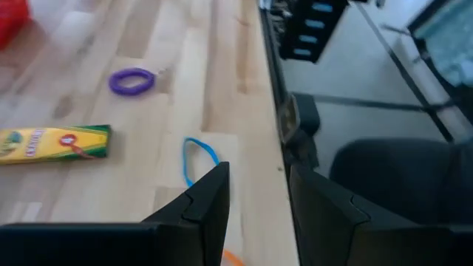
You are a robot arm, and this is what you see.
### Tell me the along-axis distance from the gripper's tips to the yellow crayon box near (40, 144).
4.4 inches.

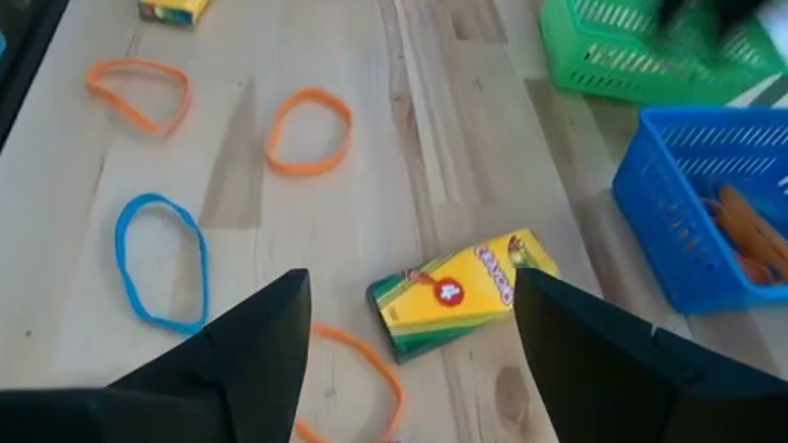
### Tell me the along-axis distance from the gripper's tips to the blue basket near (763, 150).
8.0 inches.

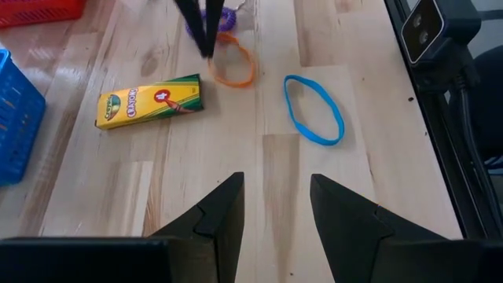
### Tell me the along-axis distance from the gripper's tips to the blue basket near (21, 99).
5.0 inches.

